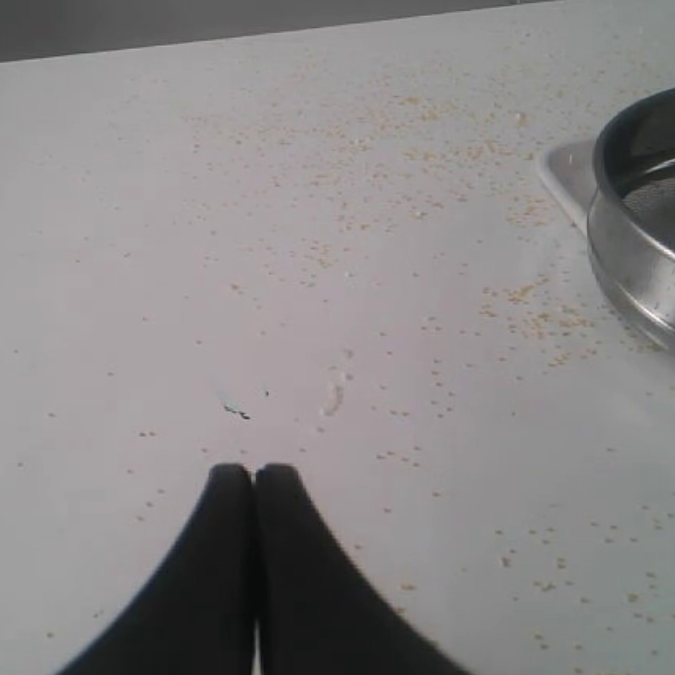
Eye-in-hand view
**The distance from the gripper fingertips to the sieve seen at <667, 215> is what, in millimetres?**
373

